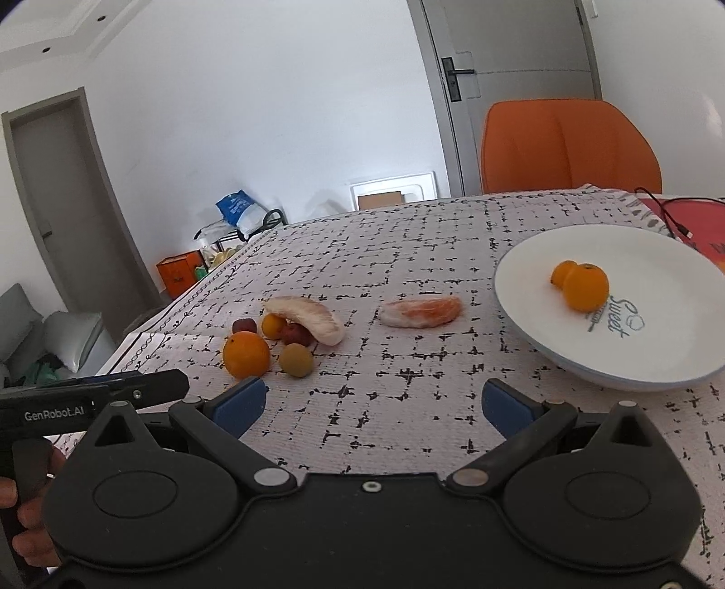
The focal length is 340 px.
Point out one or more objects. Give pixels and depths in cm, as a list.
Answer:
- white plate (657,345): 17.2 cm
- peeled citrus segment (422,311): 26.2 cm

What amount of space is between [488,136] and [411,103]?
103.3cm

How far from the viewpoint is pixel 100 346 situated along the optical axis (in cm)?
117.7

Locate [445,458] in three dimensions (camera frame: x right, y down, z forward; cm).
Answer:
(3.9, 8.6, 16.5)

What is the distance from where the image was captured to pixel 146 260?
2.380m

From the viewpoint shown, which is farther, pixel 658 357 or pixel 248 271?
pixel 248 271

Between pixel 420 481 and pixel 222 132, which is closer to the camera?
pixel 420 481

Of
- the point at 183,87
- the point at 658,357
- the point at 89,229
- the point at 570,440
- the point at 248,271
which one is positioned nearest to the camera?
the point at 570,440

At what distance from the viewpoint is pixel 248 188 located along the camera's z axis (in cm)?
196.8

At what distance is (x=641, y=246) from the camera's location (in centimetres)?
23.5

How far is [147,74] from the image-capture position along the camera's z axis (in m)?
1.594

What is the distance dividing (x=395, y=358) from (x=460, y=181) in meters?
1.593

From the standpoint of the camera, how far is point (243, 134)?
1767 millimetres

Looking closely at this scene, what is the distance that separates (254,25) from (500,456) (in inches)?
85.30

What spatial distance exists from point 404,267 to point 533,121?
23.38 inches

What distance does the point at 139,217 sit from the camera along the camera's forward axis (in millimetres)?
2276

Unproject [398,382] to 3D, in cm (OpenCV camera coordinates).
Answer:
(1.8, 5.7, 22.6)

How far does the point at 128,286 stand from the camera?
2.251 metres
